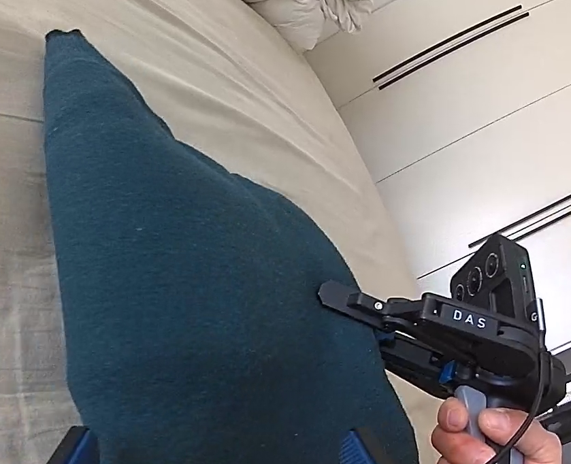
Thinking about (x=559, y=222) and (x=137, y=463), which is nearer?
(x=137, y=463)

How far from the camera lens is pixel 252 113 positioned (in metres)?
0.537

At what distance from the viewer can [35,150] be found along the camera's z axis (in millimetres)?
202

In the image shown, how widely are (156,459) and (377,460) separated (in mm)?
82

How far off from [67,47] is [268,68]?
1.942 feet

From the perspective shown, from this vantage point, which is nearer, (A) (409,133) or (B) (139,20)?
(B) (139,20)

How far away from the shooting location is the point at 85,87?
0.200 m

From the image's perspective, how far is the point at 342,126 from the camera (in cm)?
115.8

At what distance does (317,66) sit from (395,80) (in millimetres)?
426

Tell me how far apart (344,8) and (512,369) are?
119.1 centimetres

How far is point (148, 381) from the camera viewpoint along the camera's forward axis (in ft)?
0.453

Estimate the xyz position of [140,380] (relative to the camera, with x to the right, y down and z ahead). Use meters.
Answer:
(-0.052, 0.053, 0.136)

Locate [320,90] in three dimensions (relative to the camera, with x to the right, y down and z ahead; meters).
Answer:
(0.111, -0.416, 1.180)

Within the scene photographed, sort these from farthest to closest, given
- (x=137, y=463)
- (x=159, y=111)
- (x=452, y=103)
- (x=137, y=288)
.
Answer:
(x=452, y=103)
(x=159, y=111)
(x=137, y=288)
(x=137, y=463)

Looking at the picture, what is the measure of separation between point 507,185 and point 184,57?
1.440 m

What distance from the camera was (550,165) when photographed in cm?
142.2

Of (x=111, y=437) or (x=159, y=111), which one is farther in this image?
(x=159, y=111)

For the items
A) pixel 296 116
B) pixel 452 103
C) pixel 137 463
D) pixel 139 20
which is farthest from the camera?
pixel 452 103

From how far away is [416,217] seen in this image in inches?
65.66

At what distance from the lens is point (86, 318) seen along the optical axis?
5.49 inches

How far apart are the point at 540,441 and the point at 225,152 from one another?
353 millimetres

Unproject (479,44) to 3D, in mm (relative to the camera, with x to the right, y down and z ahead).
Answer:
(919, -905, 1666)

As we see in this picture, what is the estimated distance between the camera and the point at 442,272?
156.8 cm
